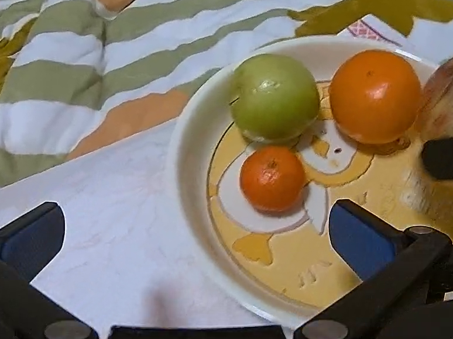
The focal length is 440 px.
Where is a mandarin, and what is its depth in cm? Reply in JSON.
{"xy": [272, 179], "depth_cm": 22.5}
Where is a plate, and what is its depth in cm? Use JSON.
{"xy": [196, 144], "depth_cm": 26.0}
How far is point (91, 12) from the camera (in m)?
0.695
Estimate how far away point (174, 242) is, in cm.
24.0
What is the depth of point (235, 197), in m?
0.249
